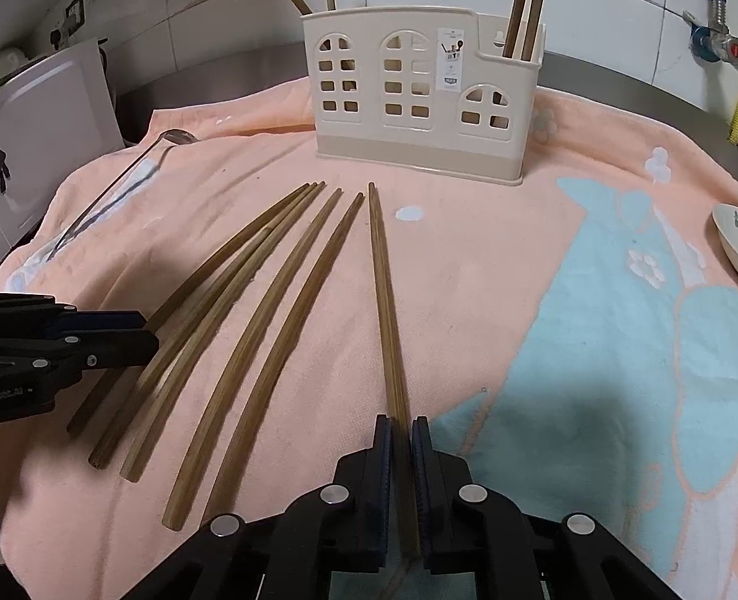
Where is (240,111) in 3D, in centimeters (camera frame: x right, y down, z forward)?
(-17.6, -25.9, 40.8)

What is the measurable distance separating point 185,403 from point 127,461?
0.040m

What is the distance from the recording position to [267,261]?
0.667 ft

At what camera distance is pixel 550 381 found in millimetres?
133

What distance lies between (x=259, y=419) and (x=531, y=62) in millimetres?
276

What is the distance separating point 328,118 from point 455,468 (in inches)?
11.75

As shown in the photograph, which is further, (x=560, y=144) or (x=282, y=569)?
(x=560, y=144)

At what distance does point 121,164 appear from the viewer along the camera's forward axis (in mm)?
359

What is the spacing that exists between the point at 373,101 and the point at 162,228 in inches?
7.78

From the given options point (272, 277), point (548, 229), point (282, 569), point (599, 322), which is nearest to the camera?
point (282, 569)

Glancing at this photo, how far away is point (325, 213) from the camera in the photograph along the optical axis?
0.770ft

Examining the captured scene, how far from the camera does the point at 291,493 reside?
0.108 m

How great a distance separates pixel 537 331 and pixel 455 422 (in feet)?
0.210

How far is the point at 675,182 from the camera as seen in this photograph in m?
0.264

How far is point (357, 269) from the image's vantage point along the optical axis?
19.3cm

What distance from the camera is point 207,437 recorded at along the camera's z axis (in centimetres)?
12.3

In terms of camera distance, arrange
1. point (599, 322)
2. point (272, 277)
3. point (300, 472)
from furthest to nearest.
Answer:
point (272, 277) → point (599, 322) → point (300, 472)

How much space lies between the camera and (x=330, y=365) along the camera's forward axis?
0.148 metres

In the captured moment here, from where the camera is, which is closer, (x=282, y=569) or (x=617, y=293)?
(x=282, y=569)

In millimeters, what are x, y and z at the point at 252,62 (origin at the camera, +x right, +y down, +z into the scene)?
(-156, -314, 367)

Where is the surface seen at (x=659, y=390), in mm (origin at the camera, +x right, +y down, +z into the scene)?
(137, 39, 121)
